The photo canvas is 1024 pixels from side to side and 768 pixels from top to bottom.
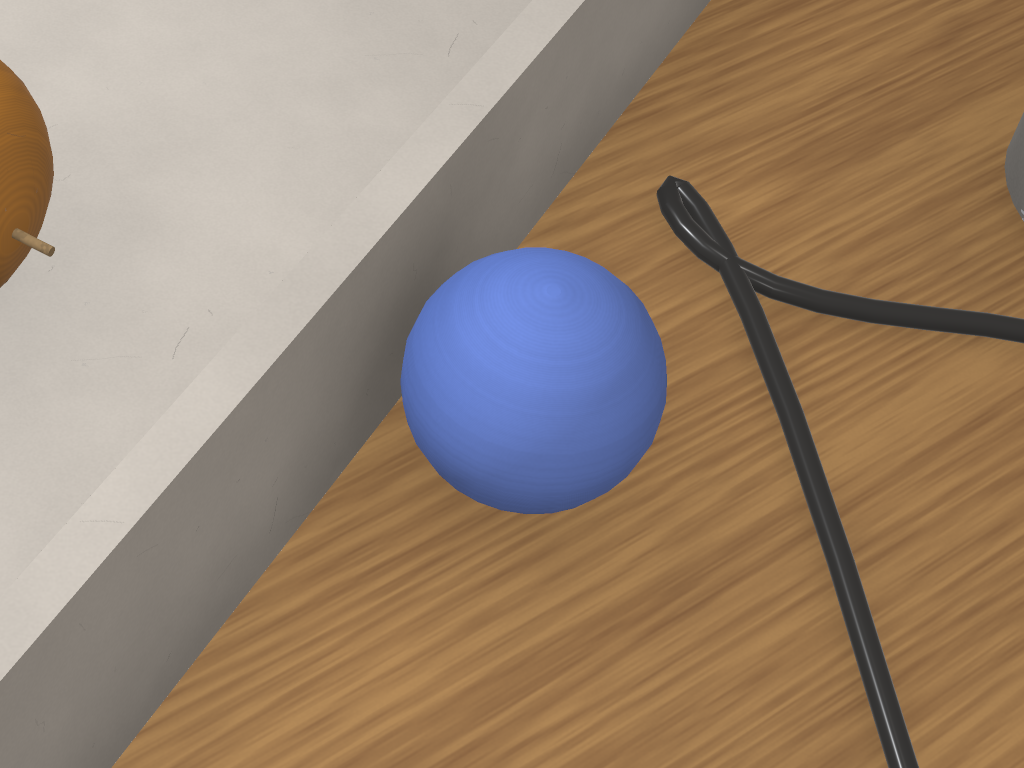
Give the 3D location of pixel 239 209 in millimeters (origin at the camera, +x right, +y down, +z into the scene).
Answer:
(-71, -46, 508)

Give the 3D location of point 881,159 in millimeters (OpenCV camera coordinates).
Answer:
(106, -65, 559)

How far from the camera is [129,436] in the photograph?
0.46 metres

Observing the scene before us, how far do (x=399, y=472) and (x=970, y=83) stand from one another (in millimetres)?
235

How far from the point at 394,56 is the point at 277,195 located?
67 mm

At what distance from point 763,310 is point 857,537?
0.07 meters

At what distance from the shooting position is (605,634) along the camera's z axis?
442mm

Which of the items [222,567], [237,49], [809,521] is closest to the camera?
[222,567]

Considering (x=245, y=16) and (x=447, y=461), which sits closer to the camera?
(x=447, y=461)

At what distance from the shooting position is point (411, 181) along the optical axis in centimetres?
42.1

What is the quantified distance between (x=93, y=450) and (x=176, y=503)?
9.0cm

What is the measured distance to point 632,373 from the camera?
42.6cm

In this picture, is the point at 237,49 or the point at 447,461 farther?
the point at 237,49

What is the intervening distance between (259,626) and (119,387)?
0.07 m

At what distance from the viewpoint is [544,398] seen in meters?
0.42

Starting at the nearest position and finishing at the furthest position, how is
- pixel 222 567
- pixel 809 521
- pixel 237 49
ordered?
1. pixel 222 567
2. pixel 809 521
3. pixel 237 49

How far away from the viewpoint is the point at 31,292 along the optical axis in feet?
1.58

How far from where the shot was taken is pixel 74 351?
470 millimetres

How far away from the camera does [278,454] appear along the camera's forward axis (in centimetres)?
41.2

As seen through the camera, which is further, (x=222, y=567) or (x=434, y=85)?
(x=434, y=85)

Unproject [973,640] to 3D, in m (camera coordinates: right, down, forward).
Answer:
(0.108, 0.060, 0.455)

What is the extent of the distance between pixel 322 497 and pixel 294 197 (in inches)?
3.79

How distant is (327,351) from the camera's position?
41.0 centimetres
